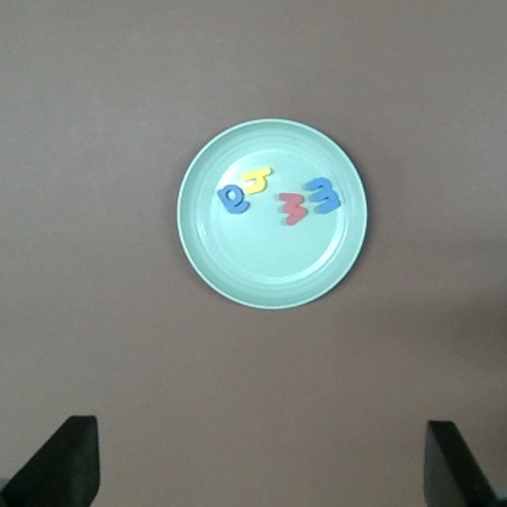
Give me the depth of the green plate. Roughly is fine. 60 centimeters
Would you mind estimating how wide the green plate is? Roughly is fine. 20 centimeters
